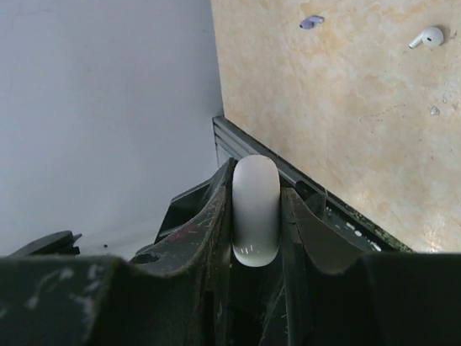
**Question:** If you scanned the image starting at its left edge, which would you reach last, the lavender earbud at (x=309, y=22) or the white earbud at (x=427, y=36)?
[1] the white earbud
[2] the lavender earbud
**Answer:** 1

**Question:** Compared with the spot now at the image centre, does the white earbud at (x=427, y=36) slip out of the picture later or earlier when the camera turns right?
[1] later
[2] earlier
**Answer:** 1

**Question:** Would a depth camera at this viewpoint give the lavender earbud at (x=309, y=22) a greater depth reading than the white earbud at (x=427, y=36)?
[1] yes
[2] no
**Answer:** 1

